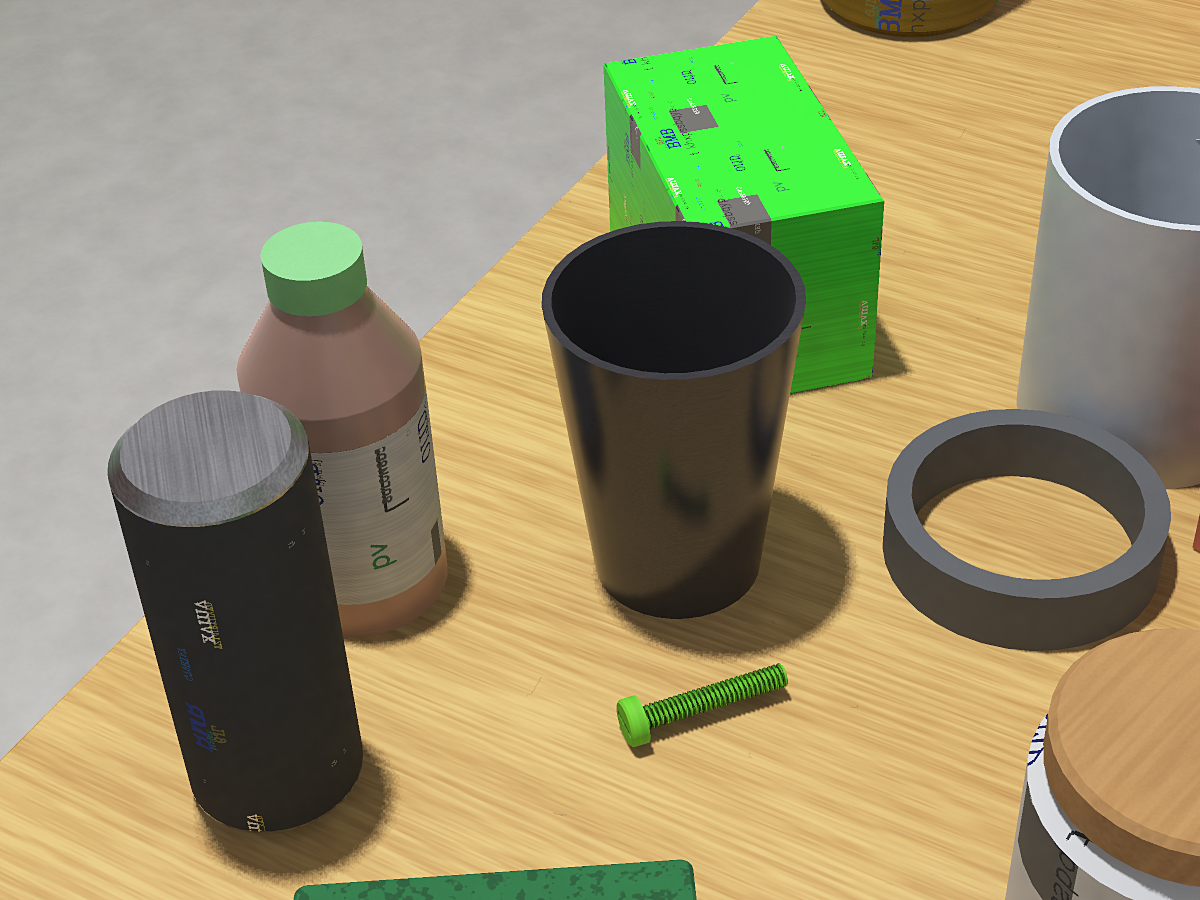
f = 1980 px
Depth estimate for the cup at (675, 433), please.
0.589 m

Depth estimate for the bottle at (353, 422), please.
0.595 m

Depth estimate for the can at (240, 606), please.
0.527 m

